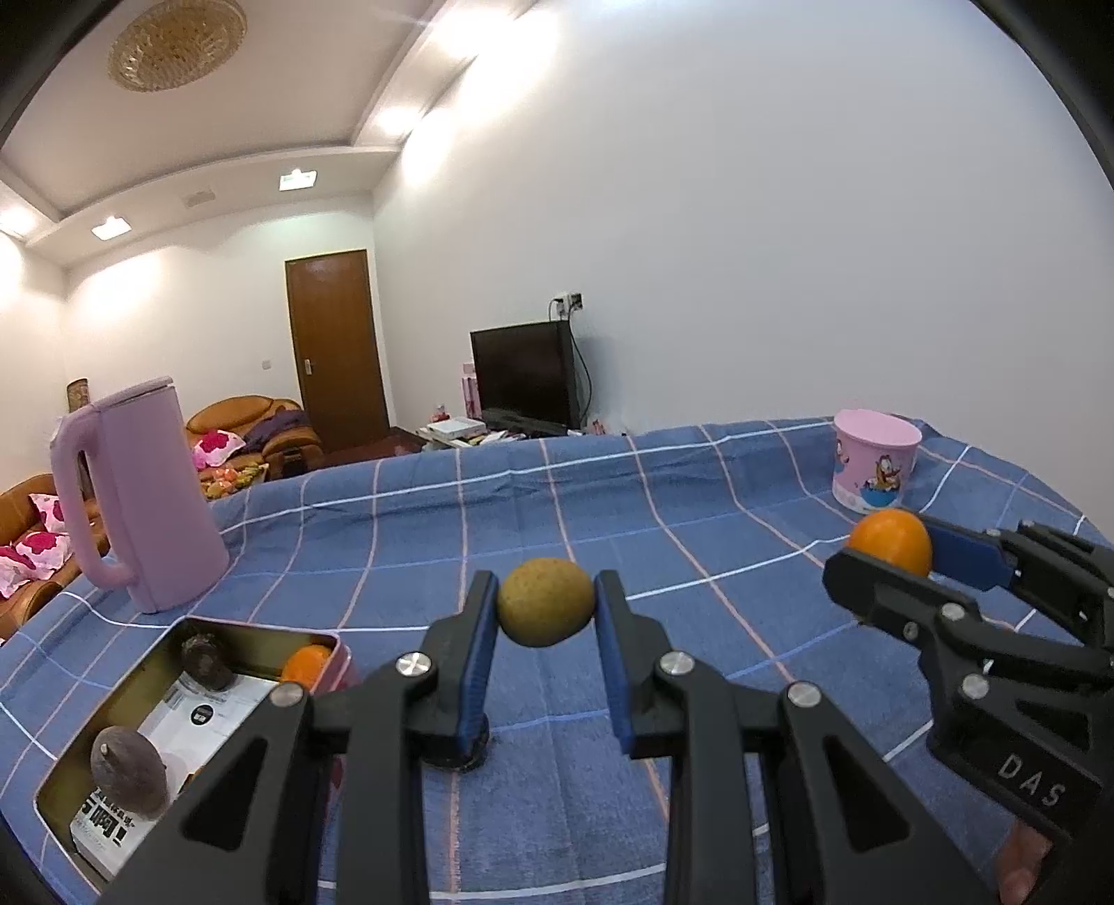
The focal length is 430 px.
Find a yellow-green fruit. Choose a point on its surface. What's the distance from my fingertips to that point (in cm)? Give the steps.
Where the fingertips would meet: pixel (544, 587), depth ≈ 13.1 cm
Yellow-green fruit: pixel (547, 598), depth ≈ 10.5 cm
Ahead = object depth - fingertip depth = 10.5 - 13.1 = -2.6 cm
Right of the fingertips ≈ 0.1 cm
Down from the fingertips ≈ -0.4 cm
Distance = sqrt(ahead^2 + right^2 + down^2) = sqrt((-2.6)^2 + 0.1^2 + (-0.4)^2) = 2.6 cm
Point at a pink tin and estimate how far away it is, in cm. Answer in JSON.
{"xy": [876, 447], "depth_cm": 30.8}
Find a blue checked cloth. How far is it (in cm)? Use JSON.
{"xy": [717, 523], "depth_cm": 36.6}
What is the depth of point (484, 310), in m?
2.287
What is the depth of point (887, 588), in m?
0.088
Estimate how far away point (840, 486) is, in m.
0.363
